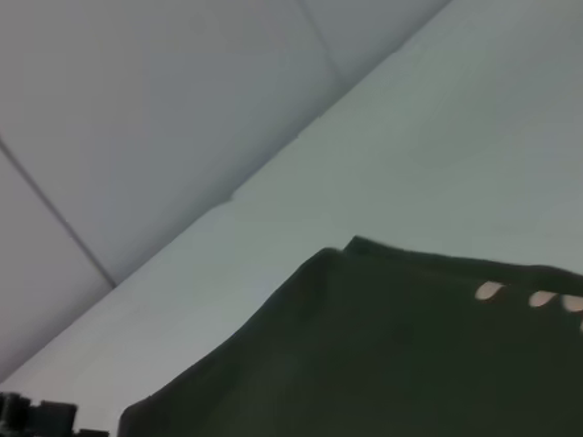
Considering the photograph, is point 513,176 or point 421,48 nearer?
point 513,176

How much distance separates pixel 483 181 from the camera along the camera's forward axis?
630 mm

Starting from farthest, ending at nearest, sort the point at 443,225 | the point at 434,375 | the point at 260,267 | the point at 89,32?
the point at 89,32 → the point at 260,267 → the point at 443,225 → the point at 434,375

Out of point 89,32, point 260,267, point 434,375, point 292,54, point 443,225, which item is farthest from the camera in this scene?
point 292,54

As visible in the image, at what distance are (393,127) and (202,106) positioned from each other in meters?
0.229

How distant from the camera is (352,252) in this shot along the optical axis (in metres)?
0.641

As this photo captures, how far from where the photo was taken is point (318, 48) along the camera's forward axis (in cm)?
98.7

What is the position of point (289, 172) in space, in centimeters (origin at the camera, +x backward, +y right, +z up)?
(-87.4, -0.2, 5.1)

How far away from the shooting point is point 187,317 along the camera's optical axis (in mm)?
709

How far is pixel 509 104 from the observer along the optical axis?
0.719 metres

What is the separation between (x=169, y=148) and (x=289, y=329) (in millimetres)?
373

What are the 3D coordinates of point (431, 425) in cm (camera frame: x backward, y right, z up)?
(-43.5, 7.6, -11.3)

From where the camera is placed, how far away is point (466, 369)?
1.503 feet

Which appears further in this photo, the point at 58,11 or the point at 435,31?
the point at 435,31

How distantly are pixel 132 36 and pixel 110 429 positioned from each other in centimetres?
42.9

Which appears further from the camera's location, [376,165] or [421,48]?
[421,48]

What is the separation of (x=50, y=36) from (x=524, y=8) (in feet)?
1.702

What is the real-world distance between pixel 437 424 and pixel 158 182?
0.537 m

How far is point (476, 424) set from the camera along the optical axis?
0.418 m

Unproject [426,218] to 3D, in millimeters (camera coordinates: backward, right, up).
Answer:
(-630, 107, 0)

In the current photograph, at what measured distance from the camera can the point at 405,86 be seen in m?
0.902

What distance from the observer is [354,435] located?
46.1 centimetres

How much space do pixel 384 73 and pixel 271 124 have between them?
154mm
